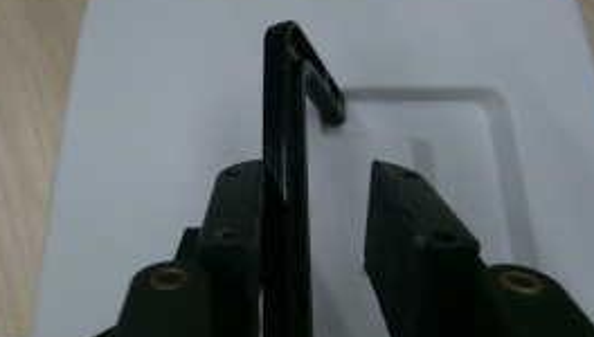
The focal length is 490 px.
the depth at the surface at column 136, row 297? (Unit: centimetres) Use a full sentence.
The range from the camera to the surface at column 136, row 297 is 6.4cm.
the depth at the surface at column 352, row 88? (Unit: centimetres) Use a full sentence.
The range from the camera to the surface at column 352, row 88 is 16.0cm.
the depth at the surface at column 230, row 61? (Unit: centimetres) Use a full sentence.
The range from the camera to the surface at column 230, row 61 is 16.0cm.
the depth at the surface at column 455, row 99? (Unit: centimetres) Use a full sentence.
The range from the camera to the surface at column 455, row 99 is 16.4cm.
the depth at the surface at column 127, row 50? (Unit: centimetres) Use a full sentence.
The range from the camera to the surface at column 127, row 50 is 16.2cm.
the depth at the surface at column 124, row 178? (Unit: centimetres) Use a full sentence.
The range from the camera to the surface at column 124, row 178 is 14.6cm.
